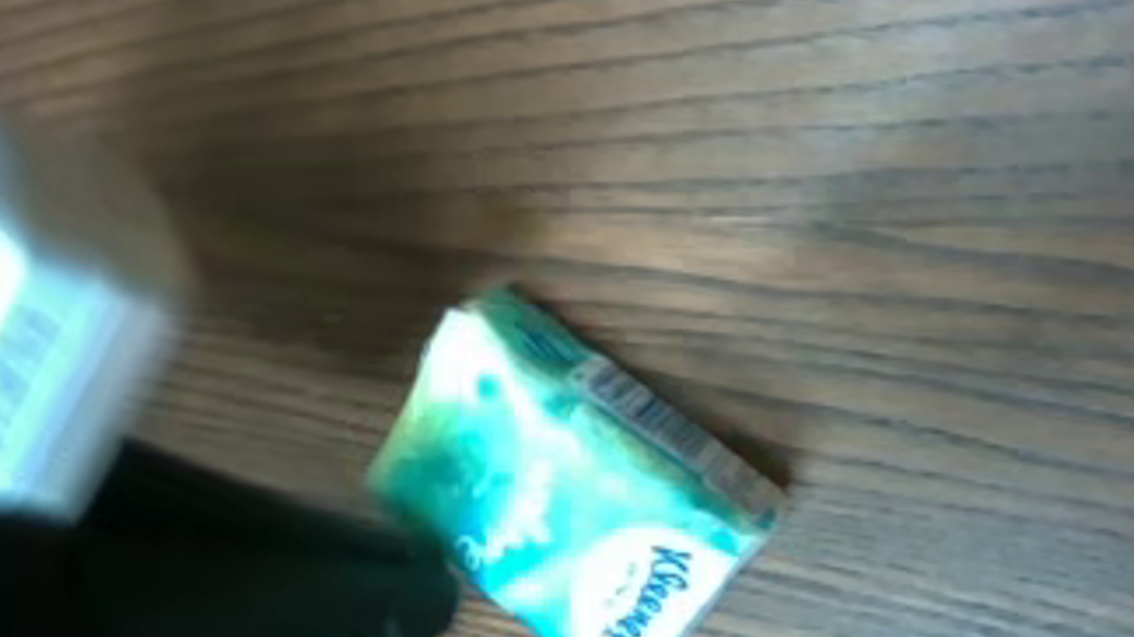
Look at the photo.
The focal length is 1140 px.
**Question:** How wide is the smaller tissue pack, so I know how far to open the claw? [millimetres] No need to be exact. Tell me briefly.
**Answer:** 73 mm wide.

